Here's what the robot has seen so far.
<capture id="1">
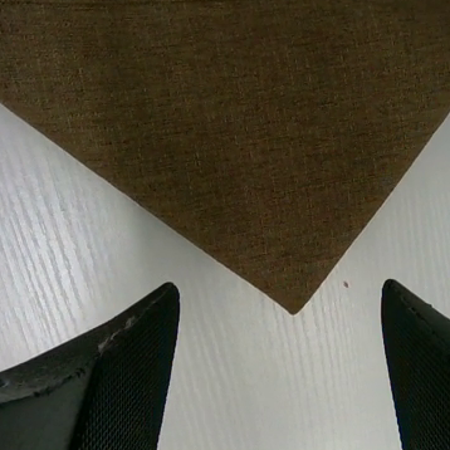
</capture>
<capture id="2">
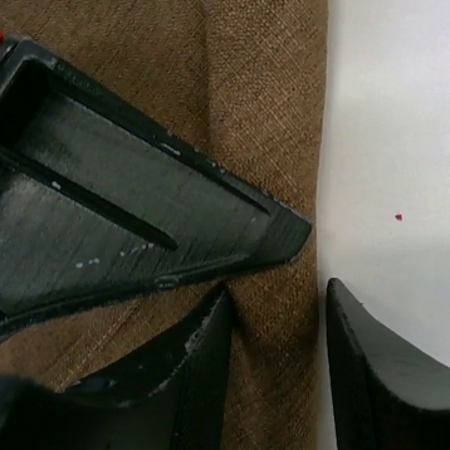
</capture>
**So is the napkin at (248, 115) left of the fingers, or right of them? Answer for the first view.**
left

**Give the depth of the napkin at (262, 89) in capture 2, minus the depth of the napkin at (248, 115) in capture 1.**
-0.082 metres

